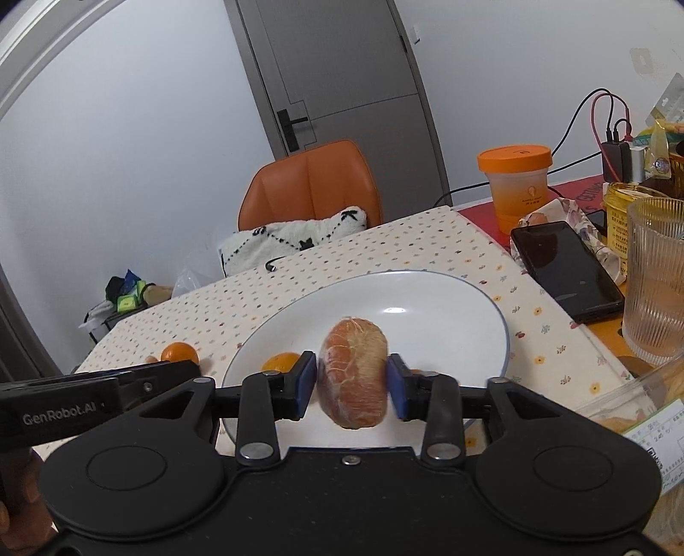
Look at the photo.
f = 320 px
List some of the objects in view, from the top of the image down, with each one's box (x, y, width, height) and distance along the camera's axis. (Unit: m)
gray door: [237, 0, 211, 221], 1.419 m
orange leather chair: [238, 140, 144, 91], 0.949 m
clear plastic container: [478, 145, 74, 90], 0.333 m
yellow jar: [604, 183, 63, 93], 0.215 m
white patterned cloth: [510, 198, 116, 87], 0.320 m
white patterned cloth: [219, 206, 147, 71], 0.907 m
white patterned cloth: [80, 207, 551, 201], 0.190 m
black smartphone: [587, 210, 20, 27], 0.336 m
black smartphone: [511, 222, 114, 101], 0.278 m
white plate: [223, 271, 286, 184], 0.245 m
orange fruit: [160, 342, 39, 23], 0.295 m
orange fruit: [261, 352, 39, 21], 0.223 m

